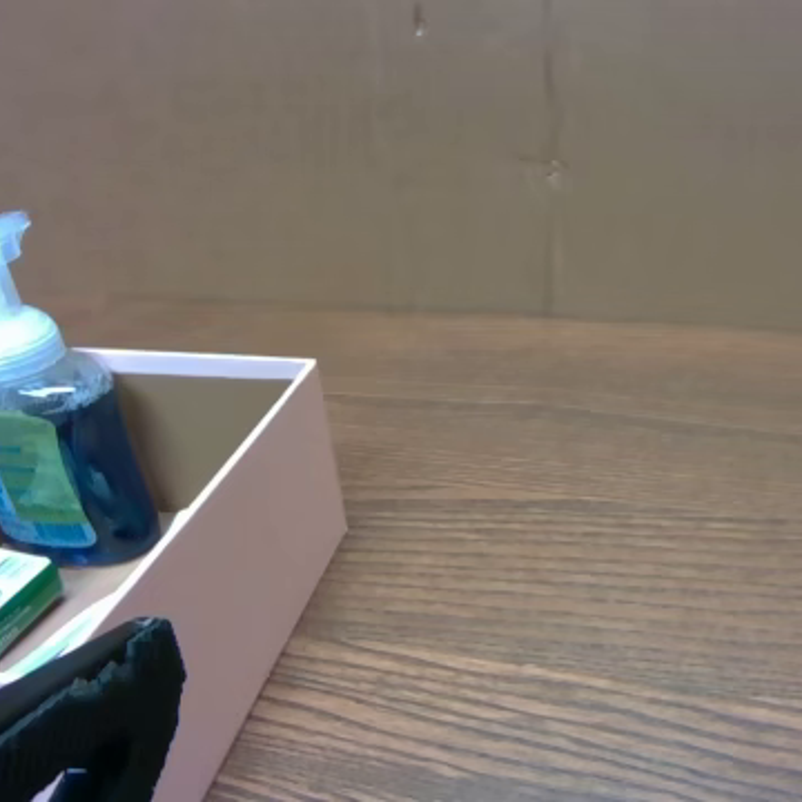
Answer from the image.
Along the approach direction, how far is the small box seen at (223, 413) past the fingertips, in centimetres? 25.6
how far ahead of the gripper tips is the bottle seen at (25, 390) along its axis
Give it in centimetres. 22.4
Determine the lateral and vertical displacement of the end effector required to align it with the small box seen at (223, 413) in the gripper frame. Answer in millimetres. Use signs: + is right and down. (-148, 87)
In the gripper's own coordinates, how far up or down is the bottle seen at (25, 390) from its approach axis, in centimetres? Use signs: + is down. 6.1
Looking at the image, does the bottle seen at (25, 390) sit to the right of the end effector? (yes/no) no
